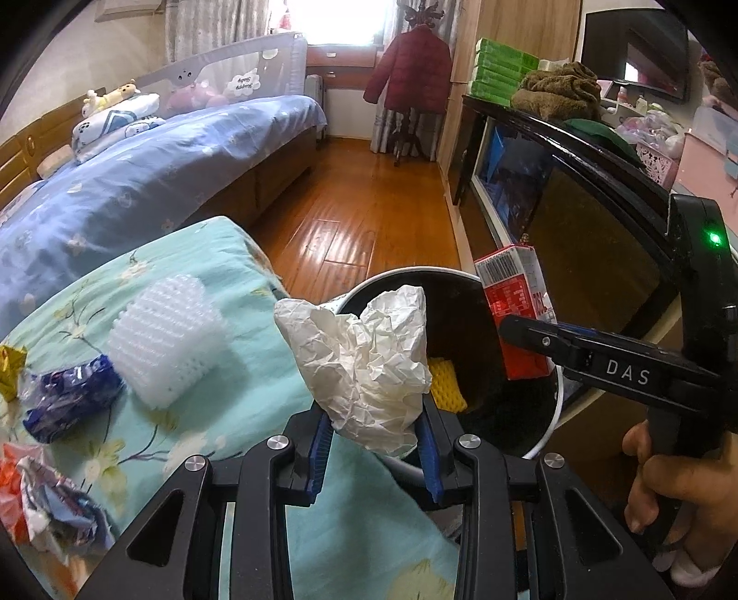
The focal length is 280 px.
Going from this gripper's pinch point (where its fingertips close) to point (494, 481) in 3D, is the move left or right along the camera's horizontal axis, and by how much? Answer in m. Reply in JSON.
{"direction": "right", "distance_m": 0.031}

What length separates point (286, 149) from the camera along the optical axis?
118.3 centimetres

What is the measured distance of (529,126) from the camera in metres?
0.532

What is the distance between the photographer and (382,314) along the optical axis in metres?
0.113

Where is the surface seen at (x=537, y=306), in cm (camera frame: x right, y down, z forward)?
(10.8, -0.7, 17.3)

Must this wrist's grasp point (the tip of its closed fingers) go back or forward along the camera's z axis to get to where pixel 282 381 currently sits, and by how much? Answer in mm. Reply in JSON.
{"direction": "forward", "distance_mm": 51}

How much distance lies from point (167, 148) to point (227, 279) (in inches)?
25.00

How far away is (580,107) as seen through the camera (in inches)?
19.72

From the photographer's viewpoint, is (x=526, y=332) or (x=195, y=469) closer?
(x=195, y=469)

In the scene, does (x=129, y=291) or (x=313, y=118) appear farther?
(x=313, y=118)

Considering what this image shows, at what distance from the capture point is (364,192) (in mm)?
1510

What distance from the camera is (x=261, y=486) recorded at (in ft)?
0.200

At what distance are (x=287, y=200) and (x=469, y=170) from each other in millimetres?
905

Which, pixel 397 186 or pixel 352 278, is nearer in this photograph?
pixel 352 278

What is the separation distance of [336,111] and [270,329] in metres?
2.587

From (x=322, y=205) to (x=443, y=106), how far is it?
127.9 centimetres

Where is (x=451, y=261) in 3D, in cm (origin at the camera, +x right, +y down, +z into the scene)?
(31.5, -22.7, 115.4)

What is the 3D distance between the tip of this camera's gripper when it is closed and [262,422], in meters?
0.082

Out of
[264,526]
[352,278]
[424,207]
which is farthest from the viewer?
[424,207]

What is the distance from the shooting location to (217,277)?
23.5cm

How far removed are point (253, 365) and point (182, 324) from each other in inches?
2.26

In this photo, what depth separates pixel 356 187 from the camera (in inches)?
60.96

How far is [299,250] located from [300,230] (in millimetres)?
155

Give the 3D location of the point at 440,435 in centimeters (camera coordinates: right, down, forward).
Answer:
(2.1, 3.7, 8.6)

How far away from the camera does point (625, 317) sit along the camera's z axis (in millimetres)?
265

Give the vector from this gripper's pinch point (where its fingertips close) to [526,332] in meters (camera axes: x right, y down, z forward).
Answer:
(0.093, -0.026, 0.030)

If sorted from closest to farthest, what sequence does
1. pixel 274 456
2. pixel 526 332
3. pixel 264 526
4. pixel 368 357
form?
pixel 264 526
pixel 274 456
pixel 368 357
pixel 526 332
